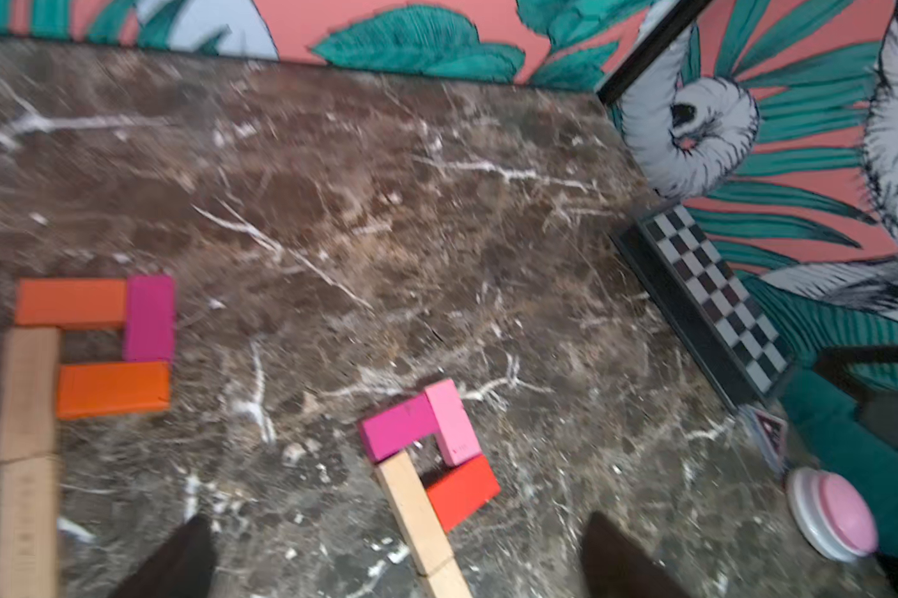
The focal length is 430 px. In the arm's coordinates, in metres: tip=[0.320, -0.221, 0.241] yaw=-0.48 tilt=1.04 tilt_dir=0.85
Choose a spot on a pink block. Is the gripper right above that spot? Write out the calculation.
Pink block: at (149, 290)
Where the gripper would land: (258, 552)
Offset right in the image ≈ -0.100 m
Offset up in the image ≈ 0.152 m
Image right, in the arm's axes = (cos(yaw), sin(yaw)) = (cos(-0.48), sin(-0.48)) = (0.887, -0.462)
Image up, in the arm's axes = (-sin(yaw), cos(yaw)) = (0.462, 0.887)
Move = offset right × image right + offset up × image up = -0.100 × (0.887, -0.462) + 0.152 × (0.462, 0.887) = (-0.018, 0.181) m
Goal = tip + move = (0.320, -0.221) + (-0.018, 0.181) = (0.302, -0.040) m
Distance to move = √((-0.018)² + 0.181²) = 0.182 m
Lined up (within 0.02 m)? 0.182 ≥ 0.02, so no
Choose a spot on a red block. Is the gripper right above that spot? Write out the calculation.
Red block: at (464, 489)
Where the gripper would land: (258, 552)
Offset right in the image ≈ 0.147 m
Offset up in the image ≈ 0.040 m
Image right, in the arm's axes = (cos(yaw), sin(yaw)) = (cos(-0.48), sin(-0.48)) = (0.887, -0.462)
Image up, in the arm's axes = (-sin(yaw), cos(yaw)) = (0.462, 0.887)
Move = offset right × image right + offset up × image up = 0.147 × (0.887, -0.462) + 0.040 × (0.462, 0.887) = (0.149, -0.032) m
Goal = tip + move = (0.320, -0.221) + (0.149, -0.032) = (0.469, -0.253) m
Distance to move = √(0.149² + (-0.032)²) = 0.152 m
Lined up (within 0.02 m)? 0.152 ≥ 0.02, so no
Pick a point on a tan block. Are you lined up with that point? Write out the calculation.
Tan block: at (426, 540)
Where the gripper would land: (258, 552)
Offset right in the image ≈ 0.113 m
Offset up in the image ≈ 0.007 m
Image right, in the arm's axes = (cos(yaw), sin(yaw)) = (cos(-0.48), sin(-0.48)) = (0.887, -0.462)
Image up, in the arm's axes = (-sin(yaw), cos(yaw)) = (0.462, 0.887)
Move = offset right × image right + offset up × image up = 0.113 × (0.887, -0.462) + 0.007 × (0.462, 0.887) = (0.103, -0.046) m
Goal = tip + move = (0.320, -0.221) + (0.103, -0.046) = (0.423, -0.267) m
Distance to move = √(0.103² + (-0.046)²) = 0.113 m
Lined up (within 0.02 m)? 0.113 ≥ 0.02, so no
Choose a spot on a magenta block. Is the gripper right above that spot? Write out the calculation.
Magenta block: at (405, 423)
Where the gripper would land: (258, 552)
Offset right in the image ≈ 0.098 m
Offset up in the image ≈ 0.083 m
Image right, in the arm's axes = (cos(yaw), sin(yaw)) = (cos(-0.48), sin(-0.48)) = (0.887, -0.462)
Image up, in the arm's axes = (-sin(yaw), cos(yaw)) = (0.462, 0.887)
Move = offset right × image right + offset up × image up = 0.098 × (0.887, -0.462) + 0.083 × (0.462, 0.887) = (0.125, 0.028) m
Goal = tip + move = (0.320, -0.221) + (0.125, 0.028) = (0.445, -0.193) m
Distance to move = √(0.125² + 0.028²) = 0.128 m
Lined up (within 0.02 m)? 0.128 ≥ 0.02, so no
